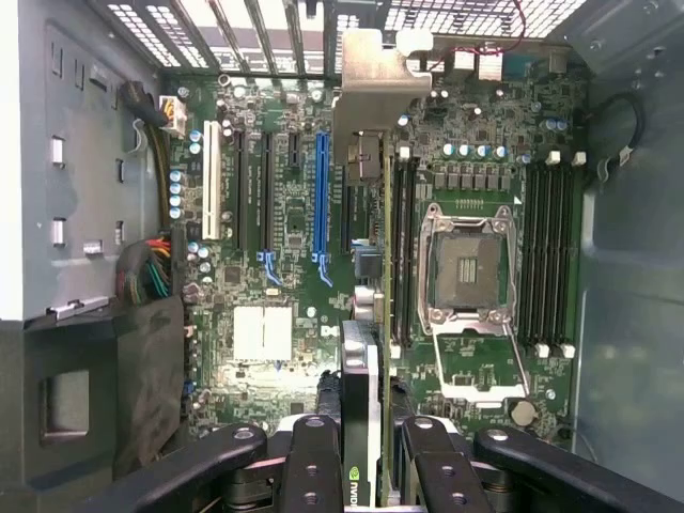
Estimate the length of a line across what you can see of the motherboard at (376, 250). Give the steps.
True size ≈ 30.2 cm
Edge pixels: (188, 250), (576, 251)
Size in pixels = √((576 − 188)² + (251 − 250)²) = 388 px
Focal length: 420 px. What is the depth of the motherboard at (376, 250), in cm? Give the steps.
Depth = focal length × true size ÷ size in pixels = 420 × 30.2 ÷ 388 = 32.7 cm
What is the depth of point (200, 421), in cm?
33.0
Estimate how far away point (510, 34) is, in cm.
28.2
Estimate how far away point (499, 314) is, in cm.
32.9
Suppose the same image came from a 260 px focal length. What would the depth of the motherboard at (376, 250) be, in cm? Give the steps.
Depth = focal length × true size ÷ size in pixels = 260 × 30.2 ÷ 388 = 20.2 cm
